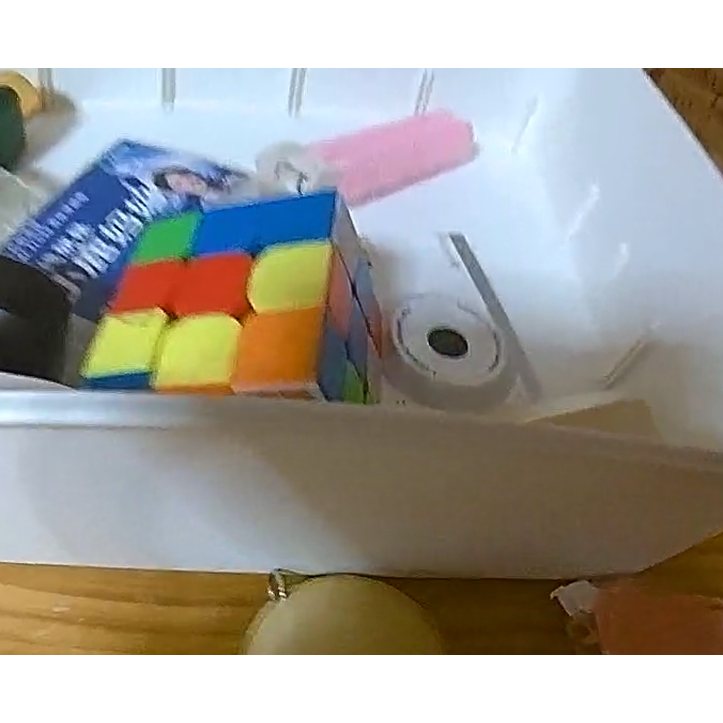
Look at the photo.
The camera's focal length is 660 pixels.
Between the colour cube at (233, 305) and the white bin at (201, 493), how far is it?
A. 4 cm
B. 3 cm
A. 4 cm

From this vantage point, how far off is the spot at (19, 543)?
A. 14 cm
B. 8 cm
A. 14 cm

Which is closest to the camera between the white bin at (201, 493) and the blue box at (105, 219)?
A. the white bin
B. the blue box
A. the white bin

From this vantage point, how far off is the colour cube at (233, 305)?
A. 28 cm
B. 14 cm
B. 14 cm

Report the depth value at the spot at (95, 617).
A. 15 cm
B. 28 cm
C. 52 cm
A. 15 cm

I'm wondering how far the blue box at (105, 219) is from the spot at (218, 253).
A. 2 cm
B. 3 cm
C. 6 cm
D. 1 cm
C. 6 cm

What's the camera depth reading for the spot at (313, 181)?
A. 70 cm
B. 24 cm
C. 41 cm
B. 24 cm

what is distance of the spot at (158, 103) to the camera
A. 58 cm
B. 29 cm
B. 29 cm

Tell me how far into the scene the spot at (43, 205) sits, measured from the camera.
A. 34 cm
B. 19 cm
B. 19 cm

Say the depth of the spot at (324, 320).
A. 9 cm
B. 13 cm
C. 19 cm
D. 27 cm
B. 13 cm

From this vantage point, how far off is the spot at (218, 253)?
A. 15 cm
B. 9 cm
A. 15 cm

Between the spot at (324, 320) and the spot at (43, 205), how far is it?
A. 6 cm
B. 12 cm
B. 12 cm

